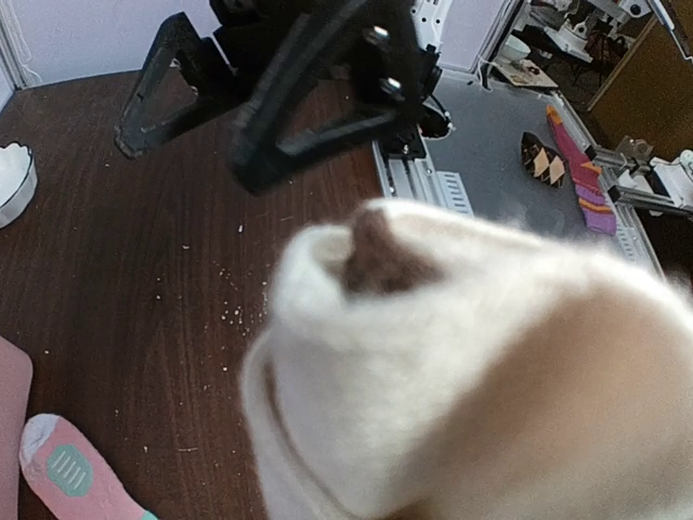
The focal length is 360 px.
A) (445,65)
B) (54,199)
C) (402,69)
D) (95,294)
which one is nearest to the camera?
(402,69)

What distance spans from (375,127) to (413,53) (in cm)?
3.2

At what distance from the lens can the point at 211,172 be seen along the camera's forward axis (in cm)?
44.2

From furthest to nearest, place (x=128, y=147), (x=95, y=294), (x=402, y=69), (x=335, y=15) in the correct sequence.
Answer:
(x=95, y=294) > (x=128, y=147) > (x=402, y=69) > (x=335, y=15)

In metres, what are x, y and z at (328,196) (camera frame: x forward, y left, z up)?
(0.460, 0.035, 0.095)

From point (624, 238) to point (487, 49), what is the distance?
18.94 inches

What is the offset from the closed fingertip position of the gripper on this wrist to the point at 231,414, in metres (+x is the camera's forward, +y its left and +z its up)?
(0.226, 0.121, -0.084)

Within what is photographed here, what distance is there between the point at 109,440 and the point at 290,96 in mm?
359

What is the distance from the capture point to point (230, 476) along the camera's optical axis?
29.1 centimetres

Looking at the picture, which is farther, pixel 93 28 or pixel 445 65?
pixel 445 65

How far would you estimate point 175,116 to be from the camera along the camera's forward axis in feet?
0.54

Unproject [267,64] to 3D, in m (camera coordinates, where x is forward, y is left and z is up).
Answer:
(0.166, 0.046, 0.108)

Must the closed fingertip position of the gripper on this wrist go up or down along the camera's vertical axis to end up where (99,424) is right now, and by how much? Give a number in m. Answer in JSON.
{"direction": "down", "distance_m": 0.099}

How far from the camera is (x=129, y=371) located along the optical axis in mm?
312

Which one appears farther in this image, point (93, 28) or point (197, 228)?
point (93, 28)

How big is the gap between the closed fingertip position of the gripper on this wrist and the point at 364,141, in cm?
10.5

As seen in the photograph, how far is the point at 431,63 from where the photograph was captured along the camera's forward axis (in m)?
0.43

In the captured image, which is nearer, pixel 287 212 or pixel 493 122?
pixel 287 212

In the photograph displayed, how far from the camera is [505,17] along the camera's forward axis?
0.61 metres

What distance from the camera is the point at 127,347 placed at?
12.69 inches

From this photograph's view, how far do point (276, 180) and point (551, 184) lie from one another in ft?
1.94

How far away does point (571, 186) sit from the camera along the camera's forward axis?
0.58 metres

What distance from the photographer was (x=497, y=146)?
1.910 ft

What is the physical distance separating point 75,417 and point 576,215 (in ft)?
2.51

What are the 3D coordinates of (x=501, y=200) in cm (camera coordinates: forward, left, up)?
(51.9, -22.2, 10.7)

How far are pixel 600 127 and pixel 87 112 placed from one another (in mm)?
2847

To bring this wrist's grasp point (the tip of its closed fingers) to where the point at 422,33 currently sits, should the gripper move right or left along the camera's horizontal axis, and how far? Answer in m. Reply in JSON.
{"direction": "right", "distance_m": 0.086}
